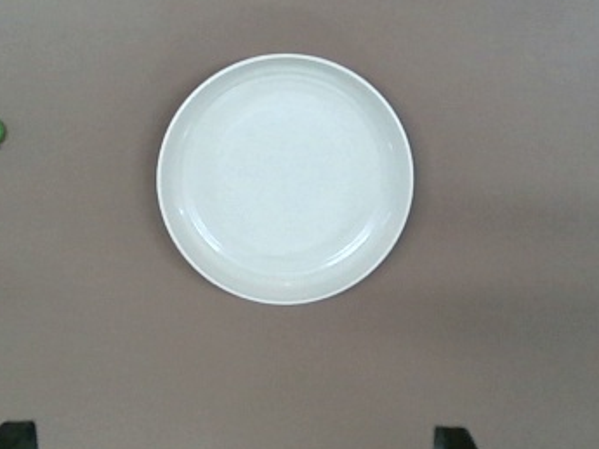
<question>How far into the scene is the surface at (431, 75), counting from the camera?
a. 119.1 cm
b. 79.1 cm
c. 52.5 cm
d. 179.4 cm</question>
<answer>c.</answer>
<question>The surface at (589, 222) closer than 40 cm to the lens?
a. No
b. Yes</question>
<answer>a.</answer>
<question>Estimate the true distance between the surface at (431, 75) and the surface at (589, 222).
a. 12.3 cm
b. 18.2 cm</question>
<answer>b.</answer>
